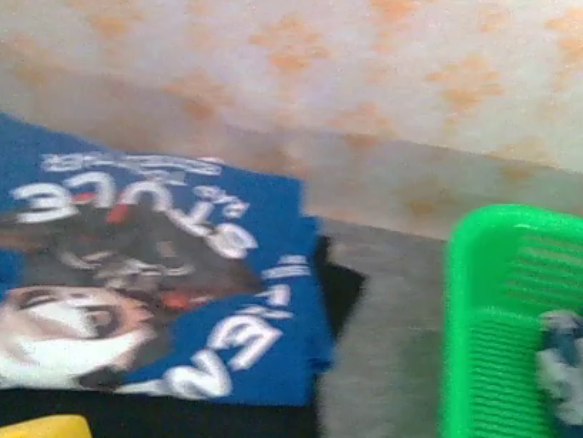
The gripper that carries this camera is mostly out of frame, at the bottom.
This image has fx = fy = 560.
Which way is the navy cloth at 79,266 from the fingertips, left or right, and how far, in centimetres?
left: 17.9
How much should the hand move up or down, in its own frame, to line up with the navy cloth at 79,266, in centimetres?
down: 10.4
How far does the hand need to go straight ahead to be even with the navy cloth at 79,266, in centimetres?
22.8
